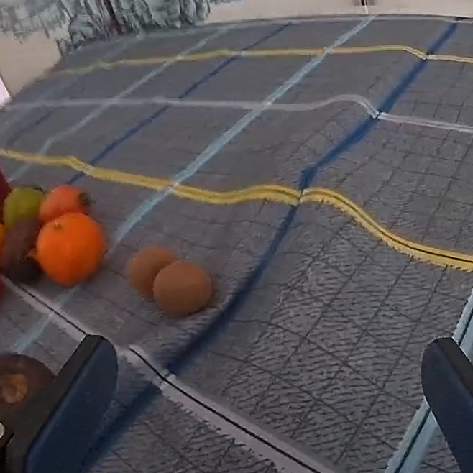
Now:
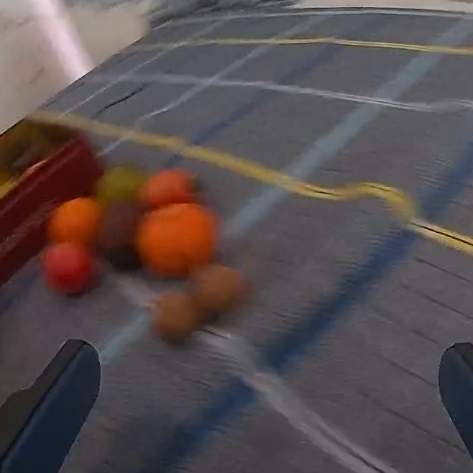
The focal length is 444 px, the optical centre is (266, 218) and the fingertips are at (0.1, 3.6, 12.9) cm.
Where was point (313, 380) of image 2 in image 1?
[216, 375]
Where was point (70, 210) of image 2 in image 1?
out of view
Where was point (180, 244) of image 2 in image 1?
[69, 253]
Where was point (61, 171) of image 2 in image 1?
out of view
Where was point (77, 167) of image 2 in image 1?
out of view
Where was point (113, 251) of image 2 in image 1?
[15, 266]
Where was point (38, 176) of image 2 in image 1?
out of view
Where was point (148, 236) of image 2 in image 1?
[41, 249]
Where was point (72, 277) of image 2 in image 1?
out of view
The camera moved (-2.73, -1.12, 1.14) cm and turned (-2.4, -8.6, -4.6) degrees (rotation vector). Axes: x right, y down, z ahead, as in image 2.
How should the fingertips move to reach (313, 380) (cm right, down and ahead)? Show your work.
Match in image 1: (216, 375)
Lens distortion: too large to triangulate
Estimated depth ≈ 16.6 cm
Right of the camera ≈ 1.8 cm
Down from the camera ≈ 6.4 cm
From the fingertips = (right, down, depth) - fingertips = (1.8, 6.4, 16.6) - (0.1, 3.6, 12.9) = (1.7, 2.8, 3.7) cm
If I closed now, would that point be between the fingertips? no
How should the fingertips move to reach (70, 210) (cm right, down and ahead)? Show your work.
Match in image 1: out of view, so can't triangulate
Estimated depth ≈ 26.3 cm
Right of the camera ≈ -12.5 cm
Down from the camera ≈ -0.5 cm
From the fingertips = (right, down, depth) - fingertips = (-12.5, -0.5, 26.3) - (0.1, 3.6, 12.9) = (-12.6, -4.1, 13.4) cm
If I closed now, would that point be between the fingertips? no
